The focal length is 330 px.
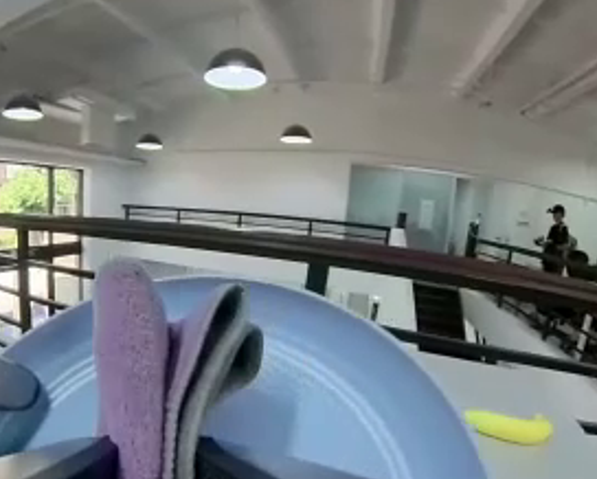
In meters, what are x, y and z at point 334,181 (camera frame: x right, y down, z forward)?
(0.735, -1.148, 6.965)

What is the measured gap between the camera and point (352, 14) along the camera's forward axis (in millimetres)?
4381

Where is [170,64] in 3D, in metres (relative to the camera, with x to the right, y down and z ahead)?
(-1.945, -3.034, 5.095)

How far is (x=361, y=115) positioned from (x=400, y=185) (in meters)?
1.574

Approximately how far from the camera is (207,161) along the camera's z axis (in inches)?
272.81

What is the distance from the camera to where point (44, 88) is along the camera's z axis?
4.358m

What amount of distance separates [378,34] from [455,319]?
4419mm

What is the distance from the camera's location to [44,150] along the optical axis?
15.108ft

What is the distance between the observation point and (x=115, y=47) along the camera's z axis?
4265 mm

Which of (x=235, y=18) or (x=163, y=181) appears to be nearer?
(x=235, y=18)

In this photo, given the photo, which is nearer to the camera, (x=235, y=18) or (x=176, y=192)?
(x=235, y=18)

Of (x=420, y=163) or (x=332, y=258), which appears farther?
(x=420, y=163)

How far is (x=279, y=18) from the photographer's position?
438.4 cm

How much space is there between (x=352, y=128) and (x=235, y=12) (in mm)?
3360

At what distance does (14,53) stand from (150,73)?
236.4 centimetres

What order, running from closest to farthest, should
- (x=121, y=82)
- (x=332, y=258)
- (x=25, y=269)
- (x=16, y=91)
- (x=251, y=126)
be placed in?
(x=332, y=258) → (x=25, y=269) → (x=16, y=91) → (x=121, y=82) → (x=251, y=126)

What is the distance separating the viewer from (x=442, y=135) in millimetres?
6647

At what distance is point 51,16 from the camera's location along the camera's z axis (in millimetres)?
3095

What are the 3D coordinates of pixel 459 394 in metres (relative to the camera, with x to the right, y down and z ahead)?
(0.344, 0.295, 0.660)

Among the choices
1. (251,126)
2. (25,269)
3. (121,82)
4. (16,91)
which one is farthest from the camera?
(251,126)

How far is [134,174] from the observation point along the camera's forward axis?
698.0 centimetres

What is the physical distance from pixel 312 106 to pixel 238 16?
287.8cm

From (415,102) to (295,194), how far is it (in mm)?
2926
